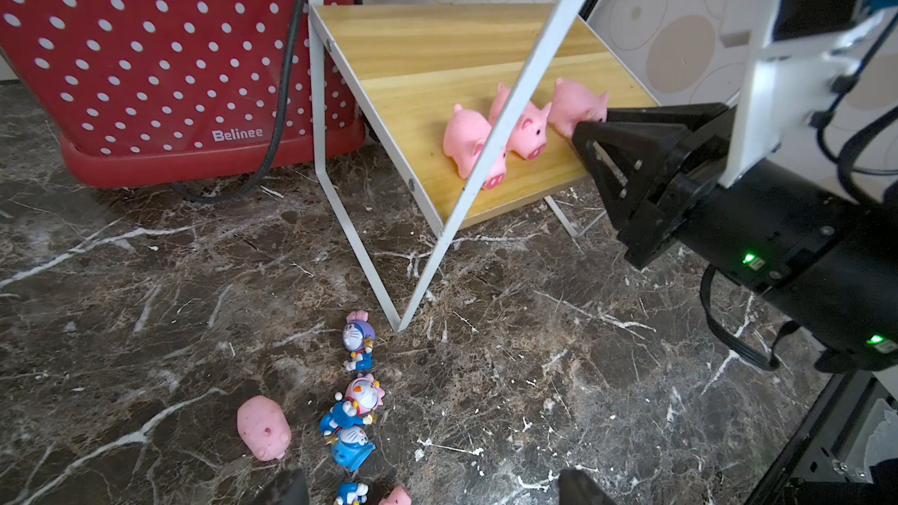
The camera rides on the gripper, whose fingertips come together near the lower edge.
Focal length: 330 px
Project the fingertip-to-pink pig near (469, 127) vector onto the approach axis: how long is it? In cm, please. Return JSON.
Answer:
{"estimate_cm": 16.2}
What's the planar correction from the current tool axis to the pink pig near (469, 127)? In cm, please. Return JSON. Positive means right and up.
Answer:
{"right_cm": 2.3, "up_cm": 8.3}
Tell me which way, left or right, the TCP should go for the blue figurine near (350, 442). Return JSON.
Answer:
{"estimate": "left"}
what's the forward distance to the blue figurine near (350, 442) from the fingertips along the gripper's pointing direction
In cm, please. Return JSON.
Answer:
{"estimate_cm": 12.1}
